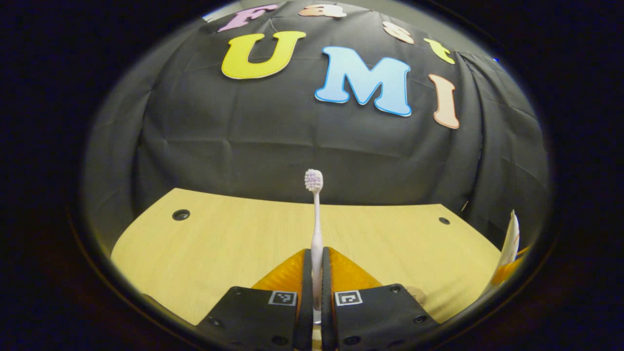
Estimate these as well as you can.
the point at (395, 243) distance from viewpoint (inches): 12
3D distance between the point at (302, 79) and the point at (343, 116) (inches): 8
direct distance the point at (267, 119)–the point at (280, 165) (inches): 7
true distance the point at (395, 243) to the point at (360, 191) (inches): 12
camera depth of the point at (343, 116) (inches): 20
